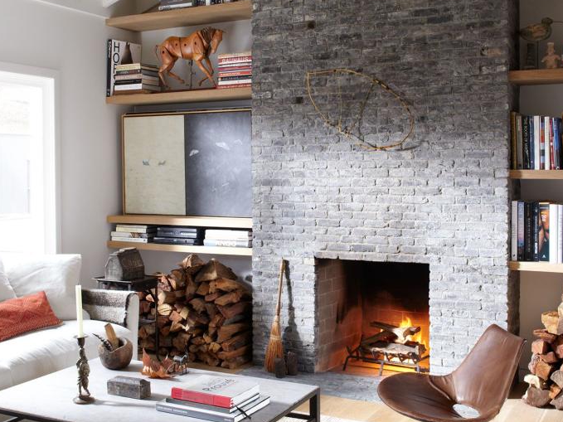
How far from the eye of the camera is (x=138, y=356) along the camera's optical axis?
14.9ft

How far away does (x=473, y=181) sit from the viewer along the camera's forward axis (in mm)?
4455

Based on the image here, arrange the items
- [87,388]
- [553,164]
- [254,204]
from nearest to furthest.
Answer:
[87,388] → [553,164] → [254,204]

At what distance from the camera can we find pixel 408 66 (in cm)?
459

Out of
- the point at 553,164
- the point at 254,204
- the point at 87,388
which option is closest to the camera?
the point at 87,388

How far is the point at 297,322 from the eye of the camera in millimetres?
5075

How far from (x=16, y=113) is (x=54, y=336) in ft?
5.69

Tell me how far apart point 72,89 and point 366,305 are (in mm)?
2682

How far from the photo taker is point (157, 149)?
223 inches

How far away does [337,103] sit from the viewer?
4821 mm

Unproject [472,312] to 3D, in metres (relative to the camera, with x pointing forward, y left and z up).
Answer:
(4.54, -1.15, -0.60)

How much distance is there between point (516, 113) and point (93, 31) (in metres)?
3.16

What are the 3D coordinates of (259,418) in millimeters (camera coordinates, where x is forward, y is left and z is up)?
(2996, 89, -811)

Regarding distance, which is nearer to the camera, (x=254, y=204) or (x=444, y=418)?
(x=444, y=418)

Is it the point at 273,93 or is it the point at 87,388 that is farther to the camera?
the point at 273,93

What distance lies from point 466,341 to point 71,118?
10.3 ft

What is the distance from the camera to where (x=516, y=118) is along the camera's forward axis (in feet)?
14.4

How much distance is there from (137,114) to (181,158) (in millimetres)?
552

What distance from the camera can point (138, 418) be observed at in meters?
2.99

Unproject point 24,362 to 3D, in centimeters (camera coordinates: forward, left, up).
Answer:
(385, 131, -77)

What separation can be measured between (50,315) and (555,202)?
3083 millimetres

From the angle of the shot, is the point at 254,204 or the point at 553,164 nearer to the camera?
the point at 553,164

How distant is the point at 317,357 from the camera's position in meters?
5.04
